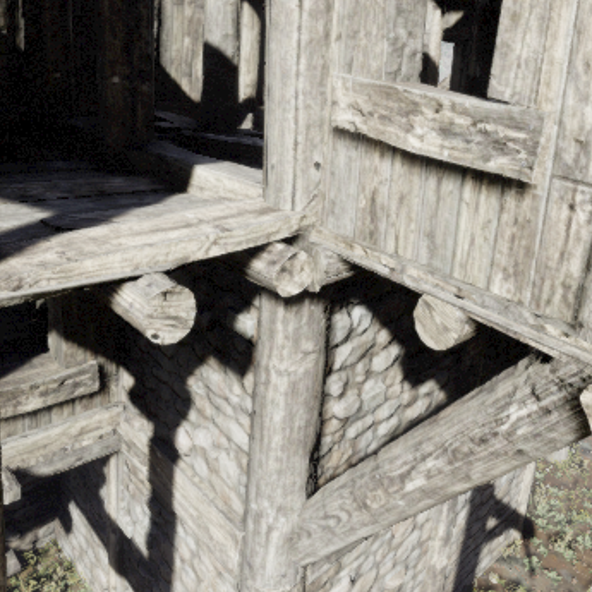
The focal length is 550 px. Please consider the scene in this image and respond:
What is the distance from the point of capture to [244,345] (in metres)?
4.48

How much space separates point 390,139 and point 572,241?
112 centimetres

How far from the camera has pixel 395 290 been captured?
4799mm

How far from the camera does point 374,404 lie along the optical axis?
16.4 feet

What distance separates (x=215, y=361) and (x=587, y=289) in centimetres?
315

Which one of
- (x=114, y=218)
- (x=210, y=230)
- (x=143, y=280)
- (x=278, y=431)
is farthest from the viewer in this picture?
(x=278, y=431)

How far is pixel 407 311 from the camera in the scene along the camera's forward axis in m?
5.03

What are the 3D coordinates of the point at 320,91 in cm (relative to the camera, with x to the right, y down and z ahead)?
(16, -131, 337)

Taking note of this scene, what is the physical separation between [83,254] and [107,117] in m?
2.94

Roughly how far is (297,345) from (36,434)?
330 cm

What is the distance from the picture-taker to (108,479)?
6.87 m

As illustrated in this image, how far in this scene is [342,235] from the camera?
3565 millimetres

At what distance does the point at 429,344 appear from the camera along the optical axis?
10.3 feet

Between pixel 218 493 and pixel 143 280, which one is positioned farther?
pixel 218 493

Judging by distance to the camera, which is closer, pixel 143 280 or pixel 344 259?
pixel 143 280

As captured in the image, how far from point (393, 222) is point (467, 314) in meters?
0.71

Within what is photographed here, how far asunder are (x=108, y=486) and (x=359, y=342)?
3994 mm

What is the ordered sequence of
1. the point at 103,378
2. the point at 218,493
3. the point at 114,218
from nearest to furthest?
the point at 114,218 < the point at 218,493 < the point at 103,378

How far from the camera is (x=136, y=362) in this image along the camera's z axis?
5.94m

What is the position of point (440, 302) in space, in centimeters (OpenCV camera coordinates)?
(80, 3, 301)

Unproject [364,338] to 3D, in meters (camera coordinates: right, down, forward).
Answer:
(0.59, 0.34, 4.70)

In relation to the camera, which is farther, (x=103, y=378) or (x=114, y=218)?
(x=103, y=378)

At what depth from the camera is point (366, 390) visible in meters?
4.93
